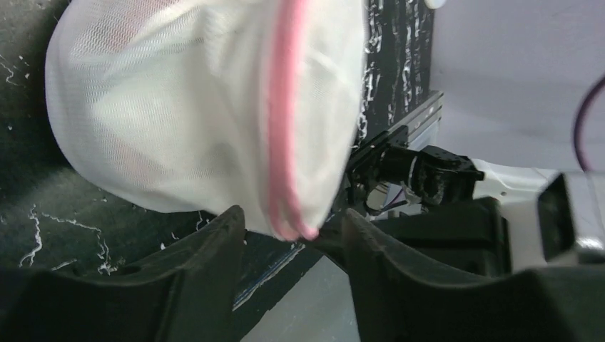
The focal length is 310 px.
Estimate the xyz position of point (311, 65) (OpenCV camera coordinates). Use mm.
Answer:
(7, -50, 143)

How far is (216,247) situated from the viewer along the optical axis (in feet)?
0.33

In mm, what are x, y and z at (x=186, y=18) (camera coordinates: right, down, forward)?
(-51, -72, 142)

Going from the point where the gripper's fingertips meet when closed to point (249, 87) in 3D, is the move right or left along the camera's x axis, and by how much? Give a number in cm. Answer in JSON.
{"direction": "left", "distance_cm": 1.8}

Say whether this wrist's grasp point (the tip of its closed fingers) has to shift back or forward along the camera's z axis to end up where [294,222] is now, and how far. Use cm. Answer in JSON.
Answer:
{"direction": "forward", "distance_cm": 1.9}

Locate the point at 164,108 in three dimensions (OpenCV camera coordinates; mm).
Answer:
(-66, -33, 153)

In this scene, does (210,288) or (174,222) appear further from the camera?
(174,222)

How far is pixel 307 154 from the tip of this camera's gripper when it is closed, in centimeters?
3.1

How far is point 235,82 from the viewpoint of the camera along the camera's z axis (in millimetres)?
136

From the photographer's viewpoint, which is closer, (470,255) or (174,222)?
(470,255)

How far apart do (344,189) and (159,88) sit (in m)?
0.34

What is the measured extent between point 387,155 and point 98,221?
0.41 meters

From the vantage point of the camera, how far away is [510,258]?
0.607 ft

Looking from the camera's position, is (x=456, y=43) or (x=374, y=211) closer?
(x=374, y=211)

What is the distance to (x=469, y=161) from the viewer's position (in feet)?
1.43

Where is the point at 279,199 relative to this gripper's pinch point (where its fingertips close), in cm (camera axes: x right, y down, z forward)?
(-0.6, -0.5, 0.5)

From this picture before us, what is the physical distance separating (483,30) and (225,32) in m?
0.61

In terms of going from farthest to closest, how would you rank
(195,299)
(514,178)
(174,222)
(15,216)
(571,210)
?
(514,178)
(174,222)
(15,216)
(571,210)
(195,299)

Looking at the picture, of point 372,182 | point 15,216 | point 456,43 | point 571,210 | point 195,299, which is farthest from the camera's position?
point 456,43

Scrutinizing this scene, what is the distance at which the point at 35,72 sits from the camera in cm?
16.6

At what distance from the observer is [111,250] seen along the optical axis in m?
0.22

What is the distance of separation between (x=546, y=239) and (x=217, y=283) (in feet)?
0.60

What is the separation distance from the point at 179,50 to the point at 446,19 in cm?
62.2

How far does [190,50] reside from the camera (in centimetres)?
14.6

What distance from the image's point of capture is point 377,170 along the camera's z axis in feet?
1.66

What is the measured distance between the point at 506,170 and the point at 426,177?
0.356 feet

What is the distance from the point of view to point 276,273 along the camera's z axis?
14.81 inches
